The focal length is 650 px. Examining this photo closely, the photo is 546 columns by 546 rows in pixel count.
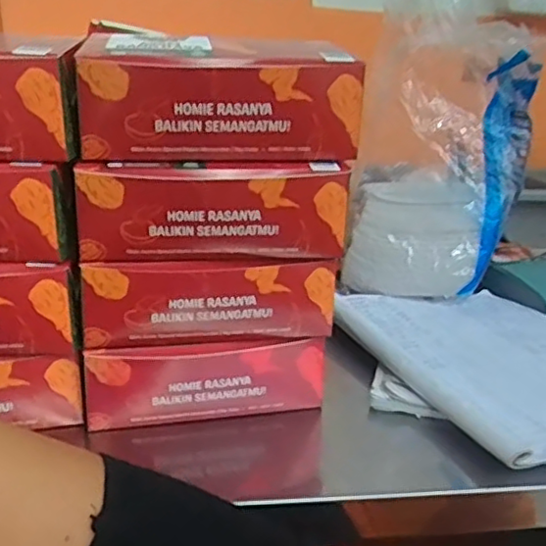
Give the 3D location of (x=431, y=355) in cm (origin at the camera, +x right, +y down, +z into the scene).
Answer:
(13.4, 6.9, 54.7)

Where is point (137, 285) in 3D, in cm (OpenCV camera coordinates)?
(-8.7, 0.8, 41.3)

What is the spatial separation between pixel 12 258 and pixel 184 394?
14.6 cm

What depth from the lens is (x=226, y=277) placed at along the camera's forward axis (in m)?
0.418

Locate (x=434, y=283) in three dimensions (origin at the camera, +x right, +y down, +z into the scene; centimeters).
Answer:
(16.7, 1.1, 67.3)

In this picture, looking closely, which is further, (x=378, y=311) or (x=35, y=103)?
(x=378, y=311)

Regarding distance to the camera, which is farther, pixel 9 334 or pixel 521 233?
pixel 521 233

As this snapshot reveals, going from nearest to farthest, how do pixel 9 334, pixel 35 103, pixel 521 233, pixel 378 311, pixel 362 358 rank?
pixel 35 103, pixel 9 334, pixel 362 358, pixel 378 311, pixel 521 233

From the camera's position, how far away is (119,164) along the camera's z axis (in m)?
0.396

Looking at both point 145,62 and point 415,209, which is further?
point 415,209

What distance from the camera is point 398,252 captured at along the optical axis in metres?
0.675

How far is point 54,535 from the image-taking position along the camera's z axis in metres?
0.290

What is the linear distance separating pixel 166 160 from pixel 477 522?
0.302m

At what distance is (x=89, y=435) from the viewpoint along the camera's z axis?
0.451 m

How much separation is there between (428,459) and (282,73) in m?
0.281

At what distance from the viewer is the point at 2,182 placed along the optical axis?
0.373 metres

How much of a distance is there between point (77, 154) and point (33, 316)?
0.106 metres

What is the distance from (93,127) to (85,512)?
21.5cm

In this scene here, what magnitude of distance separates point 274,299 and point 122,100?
0.161 meters

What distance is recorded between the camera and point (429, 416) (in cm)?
47.2

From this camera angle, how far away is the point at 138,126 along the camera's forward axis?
38.3 cm

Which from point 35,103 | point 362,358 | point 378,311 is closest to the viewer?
point 35,103

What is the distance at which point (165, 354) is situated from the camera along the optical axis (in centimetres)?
43.3
